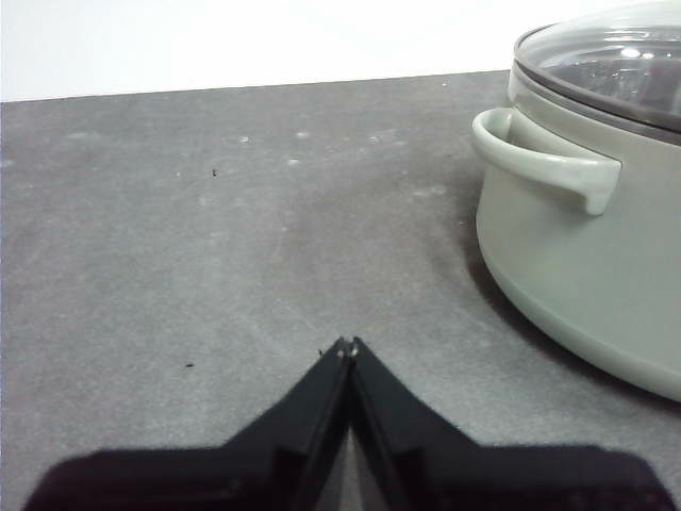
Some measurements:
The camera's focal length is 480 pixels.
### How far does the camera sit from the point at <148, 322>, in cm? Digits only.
29.4

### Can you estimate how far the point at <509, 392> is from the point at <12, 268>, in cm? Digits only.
33.5

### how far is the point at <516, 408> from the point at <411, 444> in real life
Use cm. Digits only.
18.6

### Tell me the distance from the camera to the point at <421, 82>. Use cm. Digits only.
69.1

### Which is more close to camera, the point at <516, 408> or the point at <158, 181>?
point at <516, 408>

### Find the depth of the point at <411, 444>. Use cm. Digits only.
7.8

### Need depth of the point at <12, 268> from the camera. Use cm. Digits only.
33.9

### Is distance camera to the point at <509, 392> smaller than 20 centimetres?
no

